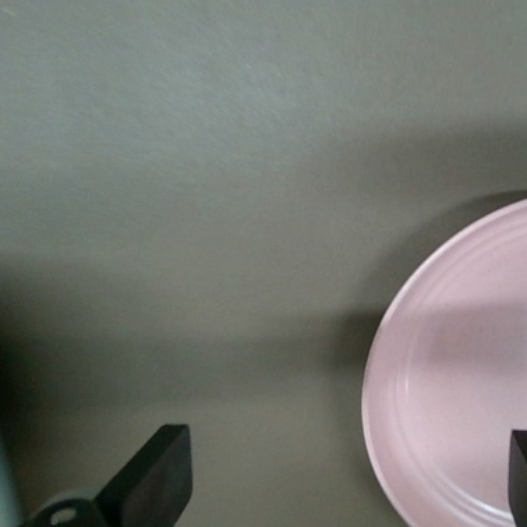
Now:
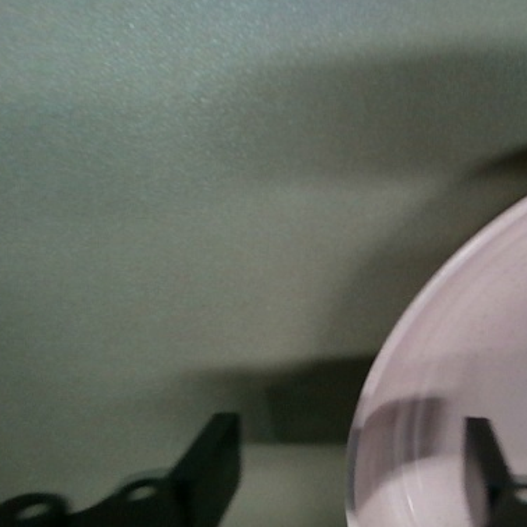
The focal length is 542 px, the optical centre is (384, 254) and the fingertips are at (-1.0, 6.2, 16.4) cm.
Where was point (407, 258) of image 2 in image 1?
[404, 259]
